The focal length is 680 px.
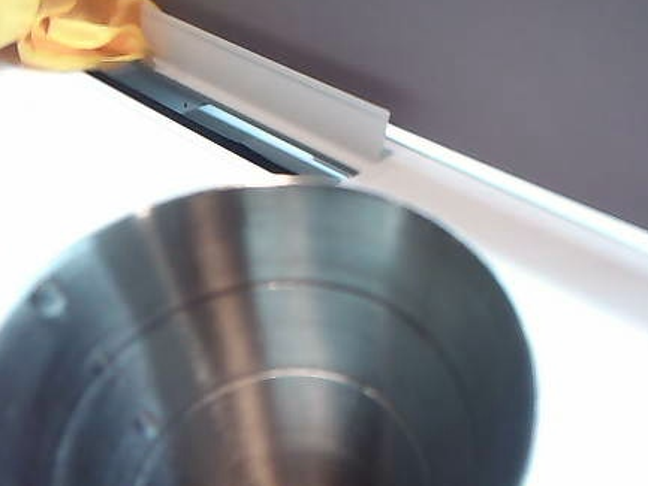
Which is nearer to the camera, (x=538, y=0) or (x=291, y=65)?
(x=538, y=0)

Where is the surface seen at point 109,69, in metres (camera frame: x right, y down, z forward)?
(-0.241, -0.197, 0.790)

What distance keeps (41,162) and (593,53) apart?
47.3 centimetres

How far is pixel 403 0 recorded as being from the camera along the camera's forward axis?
1.931ft

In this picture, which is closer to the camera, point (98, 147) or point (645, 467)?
point (645, 467)

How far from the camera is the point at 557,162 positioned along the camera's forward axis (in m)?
0.56

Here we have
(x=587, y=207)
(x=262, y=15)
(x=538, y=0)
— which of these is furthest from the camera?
(x=262, y=15)

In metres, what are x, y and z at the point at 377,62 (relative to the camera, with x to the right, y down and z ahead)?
(0.051, -0.172, 0.640)

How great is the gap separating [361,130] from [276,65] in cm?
12.2

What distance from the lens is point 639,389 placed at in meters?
0.43

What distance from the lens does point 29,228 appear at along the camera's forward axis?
0.54 meters

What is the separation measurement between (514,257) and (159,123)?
0.38 metres

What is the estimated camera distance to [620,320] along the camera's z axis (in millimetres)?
487

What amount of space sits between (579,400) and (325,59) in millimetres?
416

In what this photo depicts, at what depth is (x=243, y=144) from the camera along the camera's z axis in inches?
26.52

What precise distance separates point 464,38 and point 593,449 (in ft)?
1.13

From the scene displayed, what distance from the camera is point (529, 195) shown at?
60.4 cm

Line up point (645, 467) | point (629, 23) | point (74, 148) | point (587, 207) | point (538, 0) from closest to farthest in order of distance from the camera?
point (645, 467) < point (629, 23) < point (538, 0) < point (587, 207) < point (74, 148)

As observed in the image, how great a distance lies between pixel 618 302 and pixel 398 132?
268 millimetres

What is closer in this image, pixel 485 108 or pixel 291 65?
pixel 485 108

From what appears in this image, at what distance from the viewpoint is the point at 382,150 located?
2.138ft

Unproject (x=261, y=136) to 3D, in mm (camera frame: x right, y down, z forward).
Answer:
(-63, -107, 688)

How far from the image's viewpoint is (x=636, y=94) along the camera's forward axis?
0.49 m
